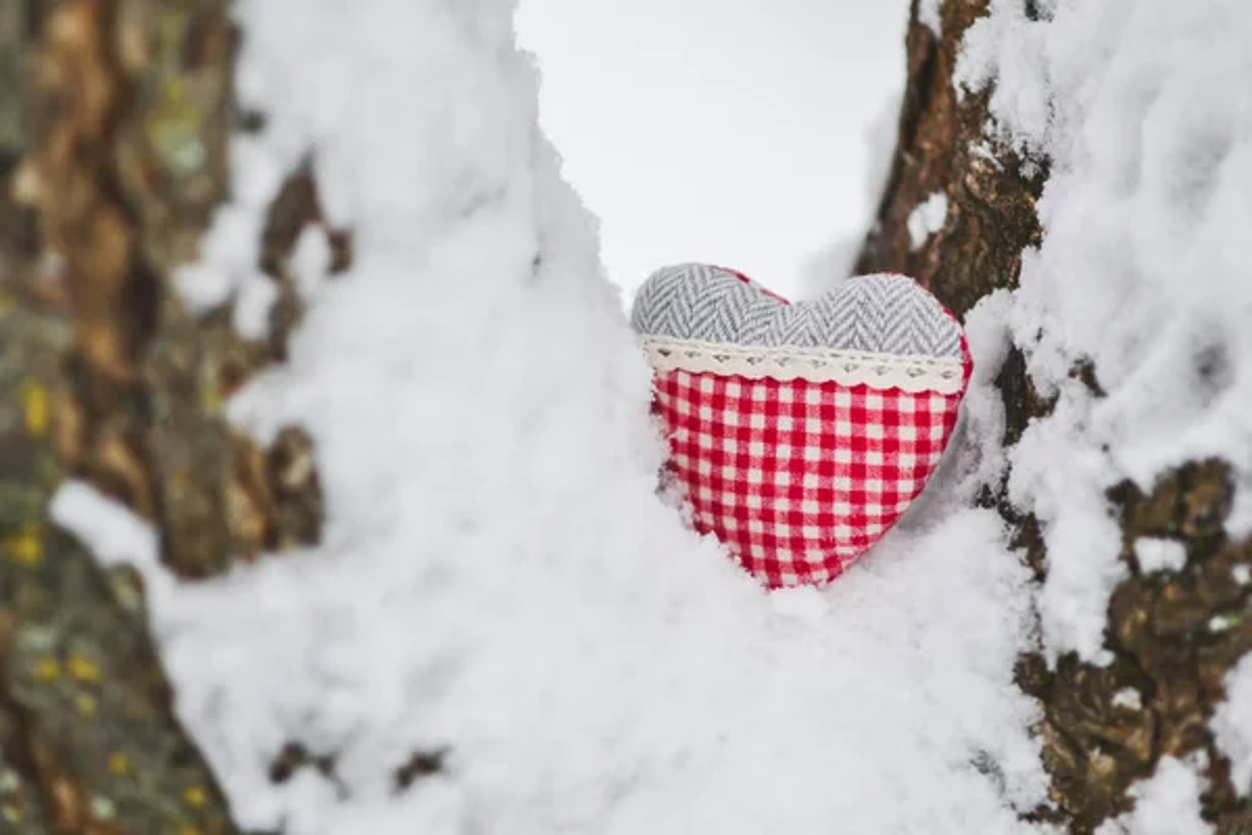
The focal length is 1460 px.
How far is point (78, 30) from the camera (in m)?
0.312
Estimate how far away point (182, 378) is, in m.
0.334
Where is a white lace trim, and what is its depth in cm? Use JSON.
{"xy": [806, 366], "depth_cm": 43.4}
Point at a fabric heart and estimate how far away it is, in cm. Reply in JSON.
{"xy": [800, 410], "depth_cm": 43.5}
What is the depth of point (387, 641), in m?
0.359
